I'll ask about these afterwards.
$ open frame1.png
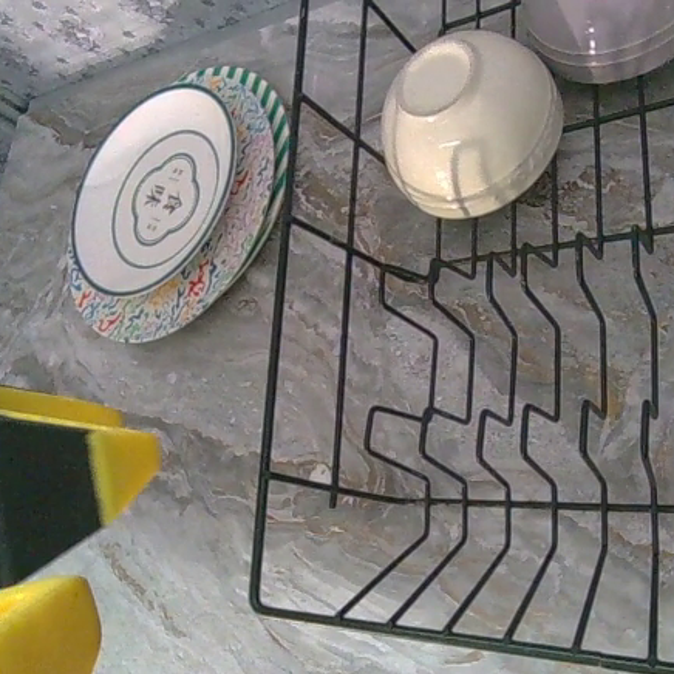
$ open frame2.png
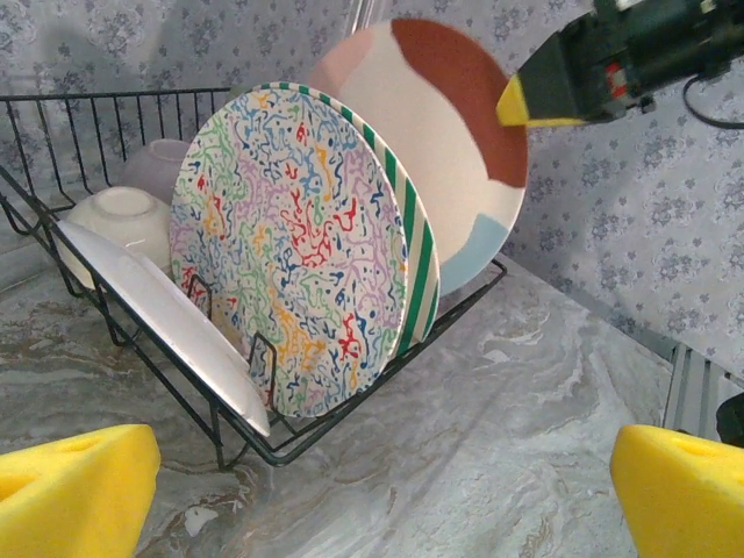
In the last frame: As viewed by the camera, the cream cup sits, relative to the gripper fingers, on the left.
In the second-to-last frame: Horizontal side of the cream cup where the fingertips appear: left
